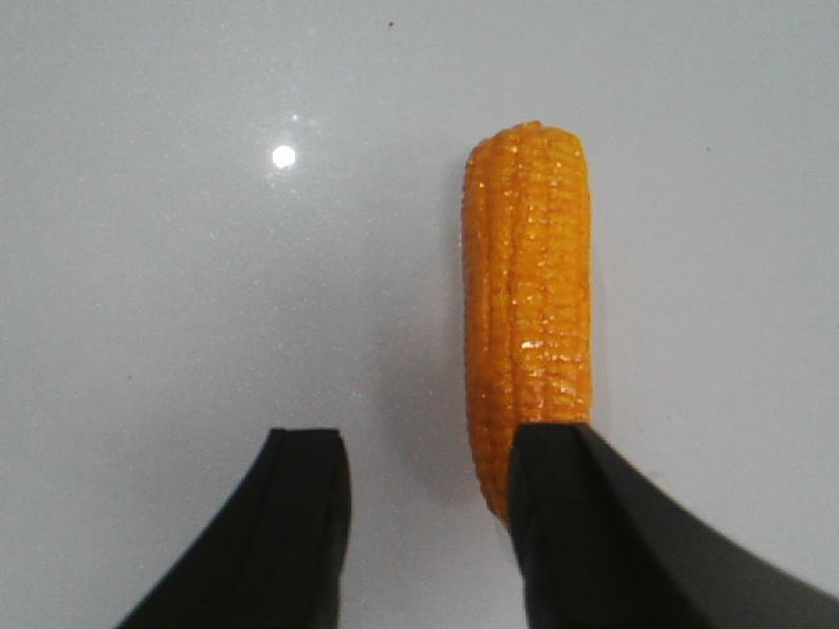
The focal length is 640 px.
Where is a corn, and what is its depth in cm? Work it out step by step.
Location: (526, 186)
Endpoints: (466, 322), (589, 320)
Span in pixels = √((589 − 466)² + (322 − 320)²) = 123 px
Real span ≈ 3.8 cm
Distance from the camera = focal length × real span / span in pixels = 640 × 3.8 / 123 = 19.8 cm
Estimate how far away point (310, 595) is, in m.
0.073
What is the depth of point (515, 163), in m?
0.211
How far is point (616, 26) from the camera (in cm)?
28.1
